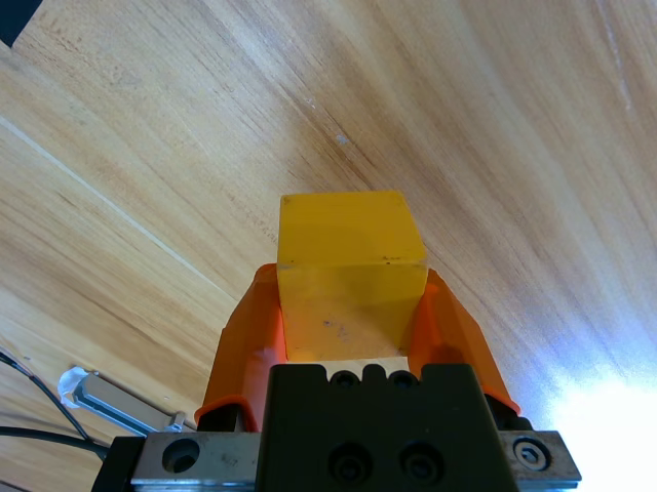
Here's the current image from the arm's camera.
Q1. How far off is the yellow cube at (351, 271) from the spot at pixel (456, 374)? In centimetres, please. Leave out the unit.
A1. 4.1

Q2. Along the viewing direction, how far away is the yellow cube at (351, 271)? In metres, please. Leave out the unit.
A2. 0.111

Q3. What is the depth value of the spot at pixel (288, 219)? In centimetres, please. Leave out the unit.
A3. 12.3

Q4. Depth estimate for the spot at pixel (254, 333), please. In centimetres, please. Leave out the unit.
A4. 10.6

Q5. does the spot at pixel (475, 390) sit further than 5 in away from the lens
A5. no

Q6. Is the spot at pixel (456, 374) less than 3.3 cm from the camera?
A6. no

